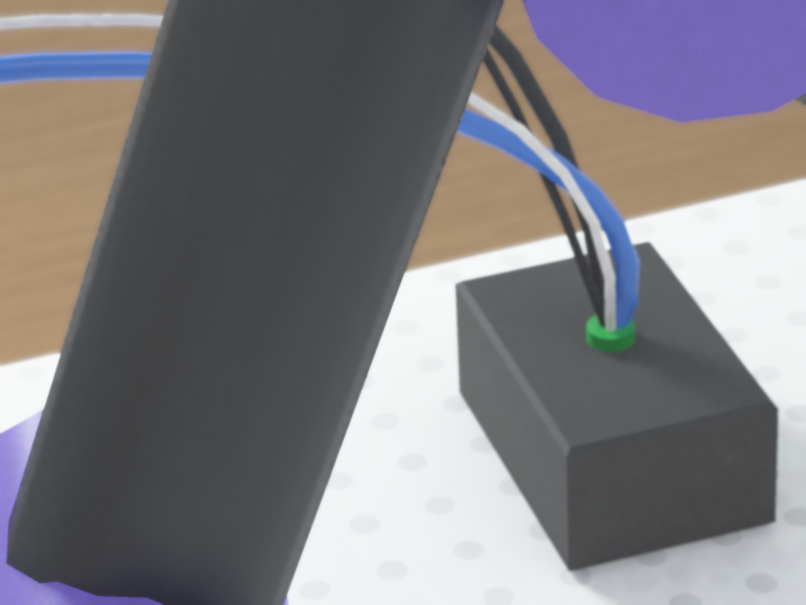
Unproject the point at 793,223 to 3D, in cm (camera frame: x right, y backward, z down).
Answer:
(14.4, -112.6, -2.9)

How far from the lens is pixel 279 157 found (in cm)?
62.0

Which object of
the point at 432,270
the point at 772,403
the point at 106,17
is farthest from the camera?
the point at 432,270

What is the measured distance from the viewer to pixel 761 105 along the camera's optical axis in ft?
2.061

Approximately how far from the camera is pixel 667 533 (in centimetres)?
95.9

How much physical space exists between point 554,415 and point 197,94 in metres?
0.344

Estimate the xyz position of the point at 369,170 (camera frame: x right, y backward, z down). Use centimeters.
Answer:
(-0.7, -62.4, -2.7)

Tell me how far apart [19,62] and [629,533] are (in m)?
0.244

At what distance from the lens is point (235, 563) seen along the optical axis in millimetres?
673

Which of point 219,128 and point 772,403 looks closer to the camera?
point 219,128

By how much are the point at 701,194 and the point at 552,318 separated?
1.398 meters

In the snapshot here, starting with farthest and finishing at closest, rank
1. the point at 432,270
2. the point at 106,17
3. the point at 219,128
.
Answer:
the point at 432,270
the point at 106,17
the point at 219,128

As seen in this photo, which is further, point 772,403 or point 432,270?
point 432,270

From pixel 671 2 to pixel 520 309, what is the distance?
0.390 m

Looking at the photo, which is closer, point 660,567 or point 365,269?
point 365,269

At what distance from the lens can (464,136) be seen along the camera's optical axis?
2467 mm

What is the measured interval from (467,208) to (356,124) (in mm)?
1757

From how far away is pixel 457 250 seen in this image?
2.321m

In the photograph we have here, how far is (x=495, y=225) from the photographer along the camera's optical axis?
7.708 feet

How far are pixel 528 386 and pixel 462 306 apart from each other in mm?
61

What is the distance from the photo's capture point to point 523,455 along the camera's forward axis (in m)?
0.977

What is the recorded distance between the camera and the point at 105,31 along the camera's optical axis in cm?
265.0

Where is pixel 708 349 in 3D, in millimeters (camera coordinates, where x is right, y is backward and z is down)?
(98, -972, 15)
